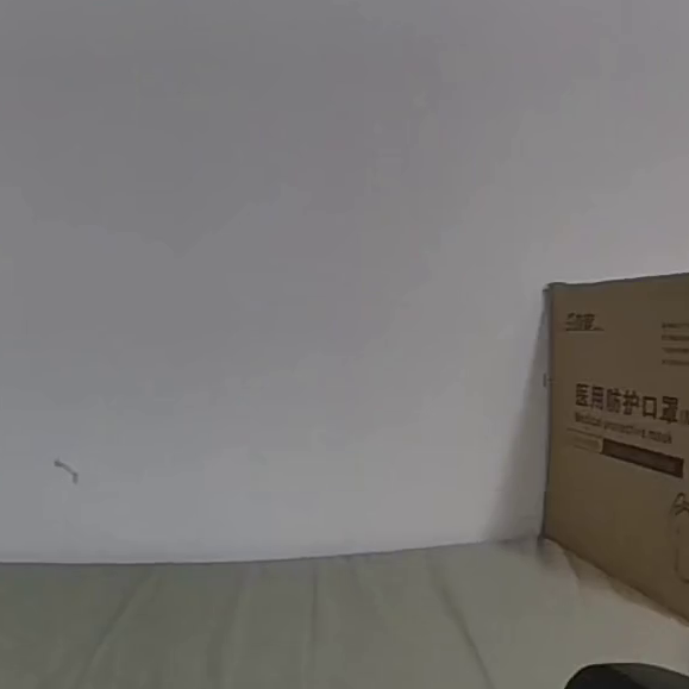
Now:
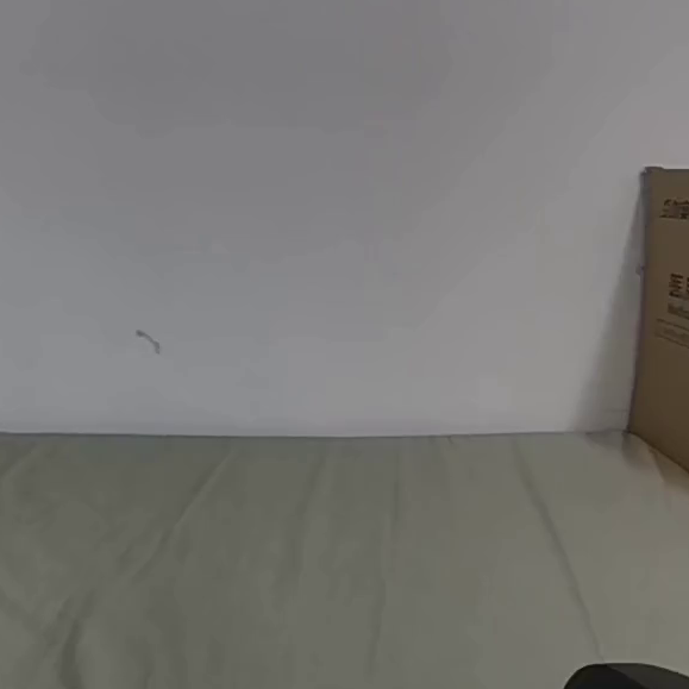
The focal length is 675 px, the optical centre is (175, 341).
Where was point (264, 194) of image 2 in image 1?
[178, 326]
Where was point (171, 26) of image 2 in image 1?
[90, 162]
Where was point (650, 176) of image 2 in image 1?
[553, 292]
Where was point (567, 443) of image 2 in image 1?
[481, 552]
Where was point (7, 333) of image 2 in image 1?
out of view
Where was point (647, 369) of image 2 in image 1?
[558, 475]
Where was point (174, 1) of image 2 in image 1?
[93, 138]
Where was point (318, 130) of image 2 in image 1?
[229, 263]
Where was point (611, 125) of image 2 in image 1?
[512, 246]
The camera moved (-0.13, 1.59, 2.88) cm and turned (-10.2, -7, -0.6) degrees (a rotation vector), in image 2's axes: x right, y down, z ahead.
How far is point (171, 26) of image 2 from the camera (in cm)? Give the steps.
Match in image 1: (90, 162)
Lens distortion: too large to triangulate
Depth: about 107.7 cm
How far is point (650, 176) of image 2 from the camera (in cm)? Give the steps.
Match in image 1: (553, 292)
Lens distortion: too large to triangulate
Depth: about 103.3 cm
